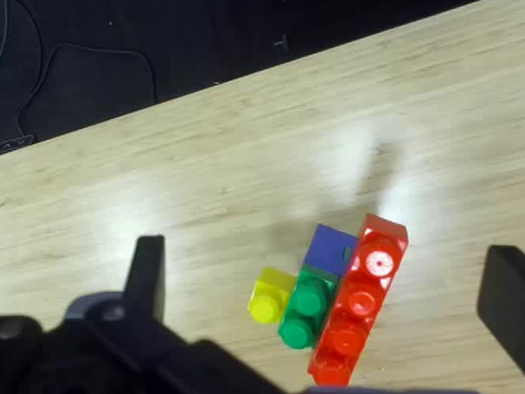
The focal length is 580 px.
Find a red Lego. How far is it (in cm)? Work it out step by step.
Location: (362, 301)
Endpoints: (336, 295), (378, 312)
Apparent span = √((378 − 336)² + (312 − 295)²) = 45 px
Physical span ≈ 3.2 cm
Depth = focal length × physical span ÷ apparent span = 580 × 3.2 ÷ 45 = 41.2 cm
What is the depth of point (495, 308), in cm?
15.3
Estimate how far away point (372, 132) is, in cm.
55.5
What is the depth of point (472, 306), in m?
0.57
